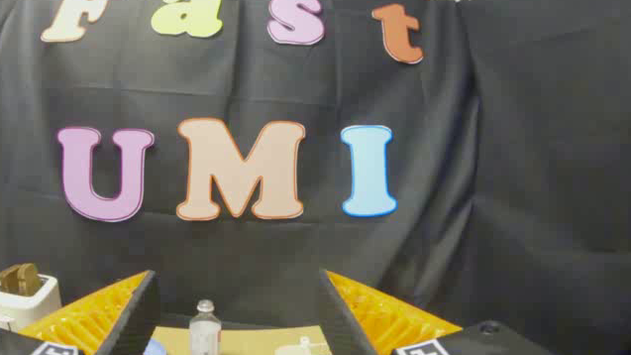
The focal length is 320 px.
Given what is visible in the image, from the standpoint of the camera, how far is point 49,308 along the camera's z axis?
16.49 inches

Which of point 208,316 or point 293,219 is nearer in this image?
point 208,316

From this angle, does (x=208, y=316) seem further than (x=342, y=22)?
No

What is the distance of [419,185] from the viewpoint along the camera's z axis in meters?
0.964

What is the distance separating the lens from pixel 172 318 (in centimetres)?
76.6

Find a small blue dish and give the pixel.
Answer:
[152,352]

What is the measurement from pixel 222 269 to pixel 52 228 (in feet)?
1.670

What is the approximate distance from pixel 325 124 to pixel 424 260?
1.896 ft

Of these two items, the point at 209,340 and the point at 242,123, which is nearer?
the point at 209,340

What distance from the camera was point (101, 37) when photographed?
0.765m

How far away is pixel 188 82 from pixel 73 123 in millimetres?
372

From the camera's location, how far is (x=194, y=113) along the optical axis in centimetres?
83.0

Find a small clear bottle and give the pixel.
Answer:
[205,336]

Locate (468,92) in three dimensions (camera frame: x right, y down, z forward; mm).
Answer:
(575, -330, 1063)

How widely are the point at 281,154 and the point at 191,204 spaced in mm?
290

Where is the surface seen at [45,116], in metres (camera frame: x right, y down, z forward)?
(-0.789, -0.194, 0.698)

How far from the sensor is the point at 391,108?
0.988m

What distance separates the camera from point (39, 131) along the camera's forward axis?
2.252 ft

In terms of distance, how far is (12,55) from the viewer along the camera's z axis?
64.7 centimetres

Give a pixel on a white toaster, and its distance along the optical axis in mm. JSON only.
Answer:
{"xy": [22, 299], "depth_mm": 358}
